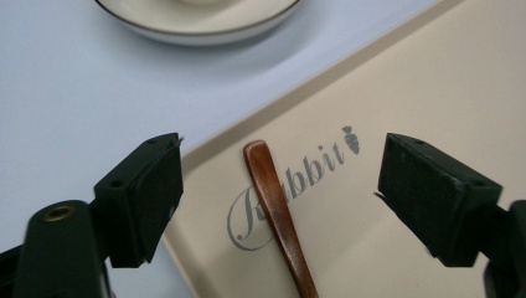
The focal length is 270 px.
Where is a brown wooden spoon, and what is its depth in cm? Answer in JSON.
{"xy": [277, 210], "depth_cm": 15.7}
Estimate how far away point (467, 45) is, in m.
0.211
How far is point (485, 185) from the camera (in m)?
0.068
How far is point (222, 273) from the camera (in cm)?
14.4
